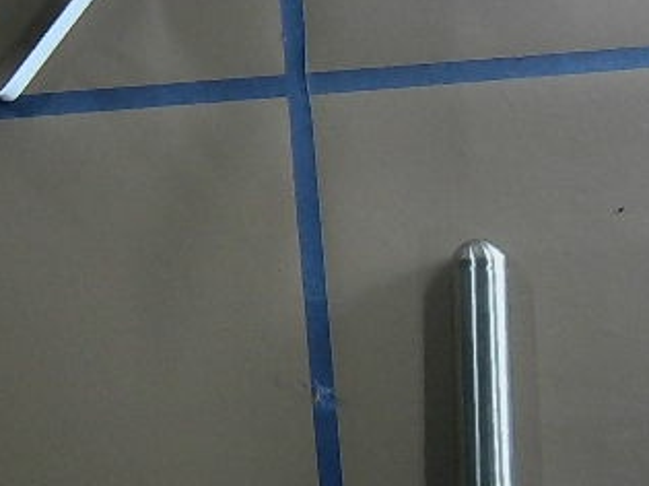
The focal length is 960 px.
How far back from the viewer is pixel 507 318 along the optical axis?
39.8 centimetres

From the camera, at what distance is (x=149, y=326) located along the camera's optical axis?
0.41m

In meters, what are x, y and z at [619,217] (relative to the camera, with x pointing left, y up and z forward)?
(-0.128, 0.011, 0.406)

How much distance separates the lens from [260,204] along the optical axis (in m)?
0.41

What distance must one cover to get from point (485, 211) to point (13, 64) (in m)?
0.21

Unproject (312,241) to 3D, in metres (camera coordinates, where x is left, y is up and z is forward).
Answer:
(0.005, 0.001, 0.410)

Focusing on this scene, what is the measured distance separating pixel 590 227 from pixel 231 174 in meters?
0.16

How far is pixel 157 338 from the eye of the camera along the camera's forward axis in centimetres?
41.1

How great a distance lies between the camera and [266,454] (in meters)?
0.41

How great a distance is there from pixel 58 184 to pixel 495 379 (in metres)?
0.20

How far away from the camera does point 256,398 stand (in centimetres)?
40.8

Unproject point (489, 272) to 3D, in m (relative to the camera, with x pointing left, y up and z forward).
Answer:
(-0.068, -0.012, 0.390)

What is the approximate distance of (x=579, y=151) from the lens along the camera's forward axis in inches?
16.07

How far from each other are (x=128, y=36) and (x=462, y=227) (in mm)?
165

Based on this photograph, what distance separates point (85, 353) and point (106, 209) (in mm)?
60

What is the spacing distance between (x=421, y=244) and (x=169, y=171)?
0.364ft

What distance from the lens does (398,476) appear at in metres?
0.41

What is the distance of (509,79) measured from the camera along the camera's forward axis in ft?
1.35
